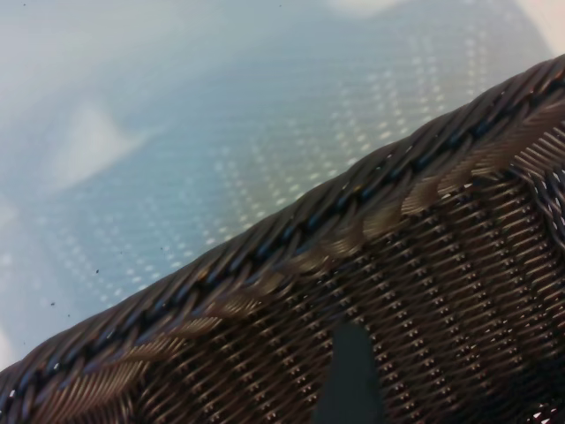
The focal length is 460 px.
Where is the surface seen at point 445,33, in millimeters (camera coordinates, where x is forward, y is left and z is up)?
(261, -89, 95)

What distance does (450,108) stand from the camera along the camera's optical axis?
10.45 inches

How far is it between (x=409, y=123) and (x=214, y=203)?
122 mm

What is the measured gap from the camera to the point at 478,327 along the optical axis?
275mm

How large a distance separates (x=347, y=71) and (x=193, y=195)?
0.112 metres

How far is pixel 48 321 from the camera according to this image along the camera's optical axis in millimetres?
259

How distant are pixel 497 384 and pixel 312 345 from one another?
0.379 ft

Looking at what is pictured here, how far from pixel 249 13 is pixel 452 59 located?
11.8 cm

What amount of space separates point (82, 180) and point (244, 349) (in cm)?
13.2

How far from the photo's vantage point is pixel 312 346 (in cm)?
27.0

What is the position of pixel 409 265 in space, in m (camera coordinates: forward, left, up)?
(0.269, -0.071, -0.038)

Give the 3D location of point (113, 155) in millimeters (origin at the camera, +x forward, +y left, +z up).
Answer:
(252, 96, 24)

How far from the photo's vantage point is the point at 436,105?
264 millimetres

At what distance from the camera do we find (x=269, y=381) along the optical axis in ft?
0.885

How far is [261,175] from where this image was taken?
0.260 m

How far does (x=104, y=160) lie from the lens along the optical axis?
0.251m

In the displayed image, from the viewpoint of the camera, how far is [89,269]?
10.14 inches

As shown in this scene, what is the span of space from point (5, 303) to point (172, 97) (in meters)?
0.147
